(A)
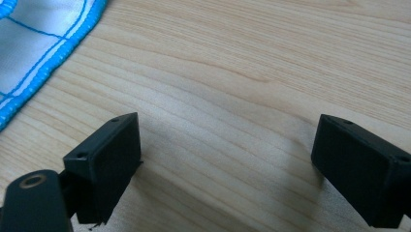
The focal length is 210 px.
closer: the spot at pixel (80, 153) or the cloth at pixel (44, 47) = The spot at pixel (80, 153).
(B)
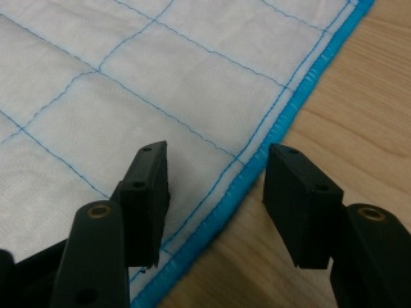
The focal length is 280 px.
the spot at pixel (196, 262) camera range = 10.0 centimeters.
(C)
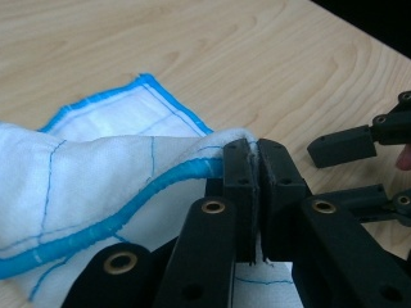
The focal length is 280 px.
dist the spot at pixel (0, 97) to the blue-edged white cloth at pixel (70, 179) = 9.6 centimeters.
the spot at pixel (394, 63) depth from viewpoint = 29.9 centimeters.
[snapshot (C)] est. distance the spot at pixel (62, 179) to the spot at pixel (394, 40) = 41.7 centimeters.
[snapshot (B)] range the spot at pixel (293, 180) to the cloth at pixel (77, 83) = 11.2 centimeters.
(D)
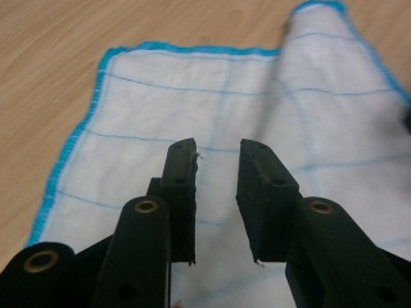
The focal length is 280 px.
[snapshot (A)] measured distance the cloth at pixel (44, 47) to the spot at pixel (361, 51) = 20.1 centimeters.
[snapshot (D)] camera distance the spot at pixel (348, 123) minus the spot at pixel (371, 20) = -4.4 centimeters.
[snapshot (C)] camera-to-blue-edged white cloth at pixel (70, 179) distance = 15.0 centimeters.
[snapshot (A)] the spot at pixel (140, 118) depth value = 11.0 centimeters.
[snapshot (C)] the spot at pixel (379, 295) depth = 4.4 centimeters.
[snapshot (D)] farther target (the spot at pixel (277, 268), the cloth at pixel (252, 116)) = The cloth at pixel (252, 116).
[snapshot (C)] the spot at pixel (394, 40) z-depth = 35.0 centimeters.
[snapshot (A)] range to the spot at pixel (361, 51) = 13.1 centimeters.
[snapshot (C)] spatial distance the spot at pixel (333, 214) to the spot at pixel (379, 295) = 2.4 centimeters.
